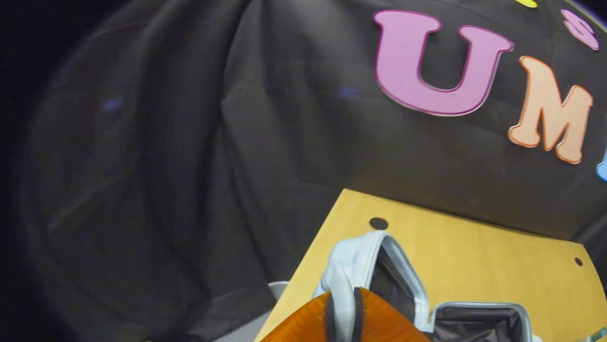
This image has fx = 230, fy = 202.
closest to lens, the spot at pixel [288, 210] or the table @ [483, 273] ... the table @ [483, 273]
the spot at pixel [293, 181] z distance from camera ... 714 mm
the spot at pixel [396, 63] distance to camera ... 414 mm
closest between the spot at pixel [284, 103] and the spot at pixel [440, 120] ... the spot at pixel [440, 120]
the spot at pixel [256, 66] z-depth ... 551 mm
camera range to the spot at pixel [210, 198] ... 734 mm
